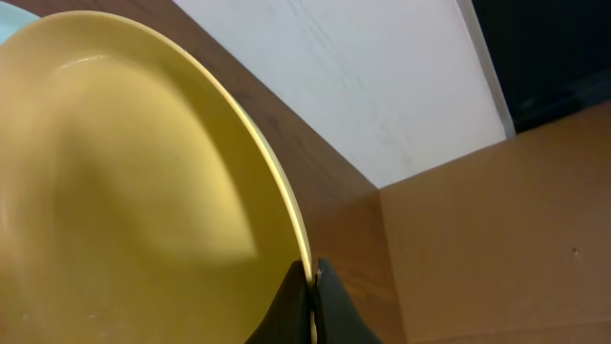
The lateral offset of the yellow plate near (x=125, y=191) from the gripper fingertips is 0.074 m to the left.
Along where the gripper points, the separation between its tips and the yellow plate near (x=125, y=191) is 0.042 m.
